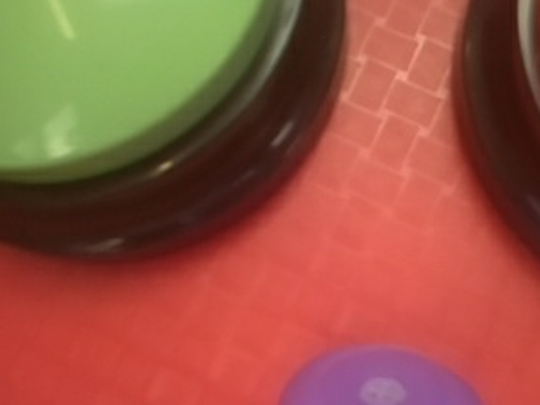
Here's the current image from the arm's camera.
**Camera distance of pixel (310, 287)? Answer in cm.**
11.1 centimetres

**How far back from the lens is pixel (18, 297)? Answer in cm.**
11.9 centimetres

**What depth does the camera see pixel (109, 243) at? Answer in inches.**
4.3 inches

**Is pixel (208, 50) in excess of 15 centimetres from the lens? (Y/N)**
N

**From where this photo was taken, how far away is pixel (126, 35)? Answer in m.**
0.090 metres

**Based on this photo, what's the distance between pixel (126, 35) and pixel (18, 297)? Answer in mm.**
56 millimetres

